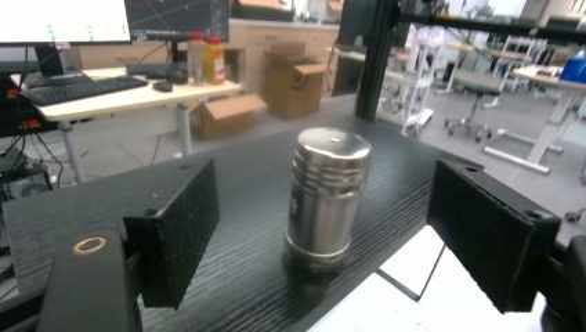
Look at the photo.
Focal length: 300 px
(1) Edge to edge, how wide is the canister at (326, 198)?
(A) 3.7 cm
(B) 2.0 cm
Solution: A
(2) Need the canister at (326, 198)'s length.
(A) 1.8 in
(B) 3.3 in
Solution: B
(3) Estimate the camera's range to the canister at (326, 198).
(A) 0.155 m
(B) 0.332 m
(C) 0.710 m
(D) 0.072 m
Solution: A
